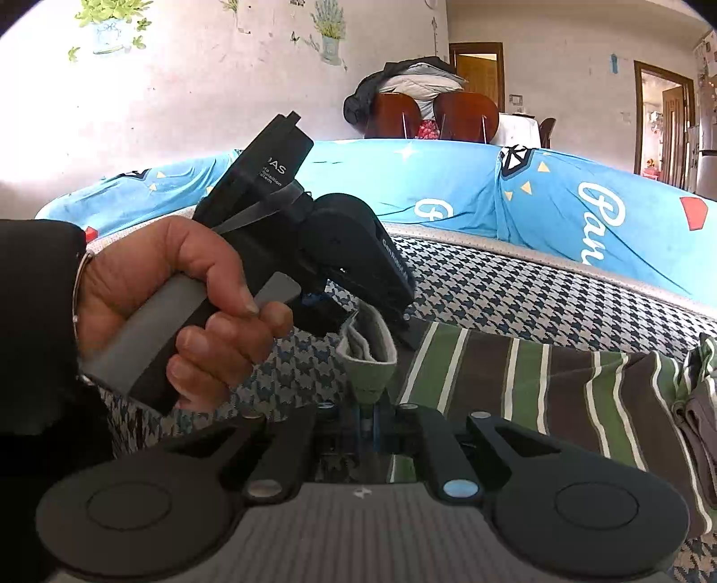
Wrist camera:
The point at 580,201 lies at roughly 399 millimeters from the camera.
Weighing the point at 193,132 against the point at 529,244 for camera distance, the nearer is the point at 529,244.
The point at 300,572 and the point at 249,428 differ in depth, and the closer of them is the point at 300,572.
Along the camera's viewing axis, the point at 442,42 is 2460 millimeters out.
